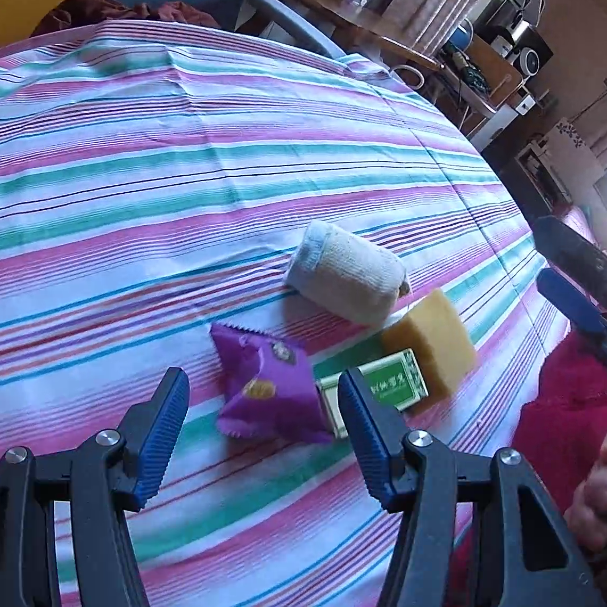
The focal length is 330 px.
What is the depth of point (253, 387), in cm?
13.6
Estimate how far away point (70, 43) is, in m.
0.247
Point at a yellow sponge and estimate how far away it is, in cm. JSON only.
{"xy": [433, 341], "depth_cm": 18.5}
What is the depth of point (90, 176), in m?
0.193
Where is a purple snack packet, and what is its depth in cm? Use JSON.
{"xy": [270, 389], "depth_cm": 13.7}
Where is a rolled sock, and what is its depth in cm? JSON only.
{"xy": [347, 275], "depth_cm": 18.2}
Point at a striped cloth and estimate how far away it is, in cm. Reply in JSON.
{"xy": [57, 213], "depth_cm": 17.2}
